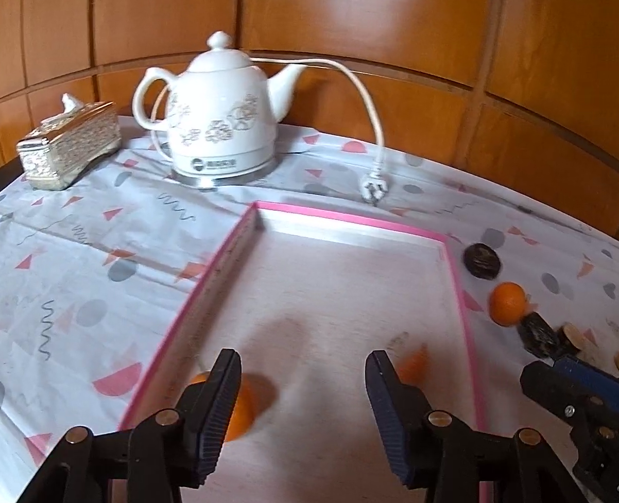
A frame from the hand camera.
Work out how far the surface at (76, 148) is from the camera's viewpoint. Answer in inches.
15.3 in
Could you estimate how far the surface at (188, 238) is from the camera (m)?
0.297 m
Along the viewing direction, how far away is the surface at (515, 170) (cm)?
42.9 cm
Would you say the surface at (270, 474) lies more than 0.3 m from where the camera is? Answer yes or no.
No
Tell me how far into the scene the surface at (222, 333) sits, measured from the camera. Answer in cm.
21.0 cm
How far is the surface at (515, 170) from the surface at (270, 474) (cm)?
52.8 cm
